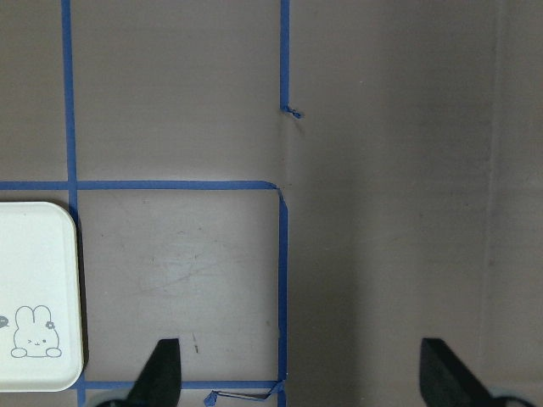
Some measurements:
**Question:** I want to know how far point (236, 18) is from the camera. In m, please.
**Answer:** Approx. 0.430 metres.

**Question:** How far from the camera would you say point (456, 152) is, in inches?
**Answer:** Approx. 17.6 inches.

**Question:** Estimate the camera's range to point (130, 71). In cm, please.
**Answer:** Approx. 43.4 centimetres.

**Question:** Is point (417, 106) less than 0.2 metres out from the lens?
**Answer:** No.

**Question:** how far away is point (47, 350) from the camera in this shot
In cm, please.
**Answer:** Approx. 46.0 centimetres.

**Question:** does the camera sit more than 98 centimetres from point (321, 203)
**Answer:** No.

